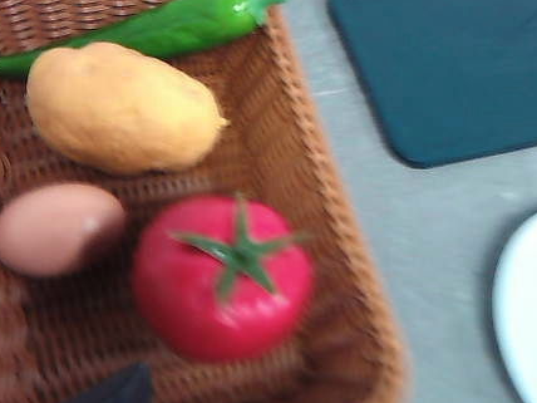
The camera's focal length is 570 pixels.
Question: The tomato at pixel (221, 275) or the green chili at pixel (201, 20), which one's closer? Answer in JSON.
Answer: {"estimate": "tomato"}

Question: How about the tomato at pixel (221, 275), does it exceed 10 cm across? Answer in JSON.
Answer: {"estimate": false}

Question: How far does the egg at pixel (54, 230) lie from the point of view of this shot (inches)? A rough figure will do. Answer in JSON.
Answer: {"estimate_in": 11}

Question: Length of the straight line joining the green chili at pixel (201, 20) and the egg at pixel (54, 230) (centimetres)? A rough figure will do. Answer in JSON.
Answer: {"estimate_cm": 14}

